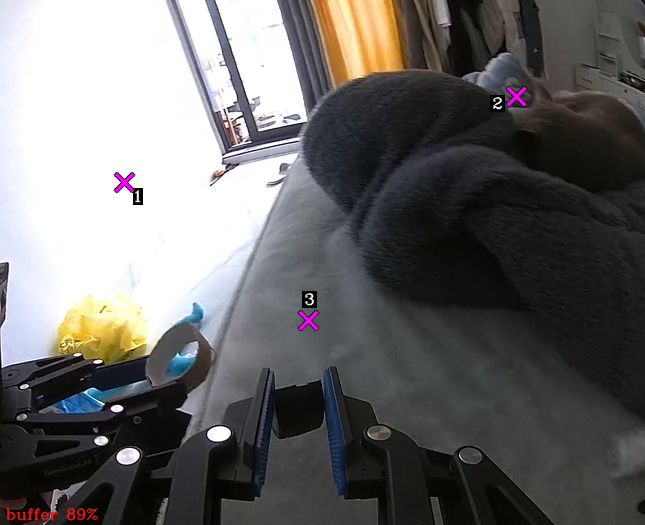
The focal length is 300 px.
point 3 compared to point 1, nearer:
point 3
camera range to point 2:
15.0 in
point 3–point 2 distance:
19.7 in
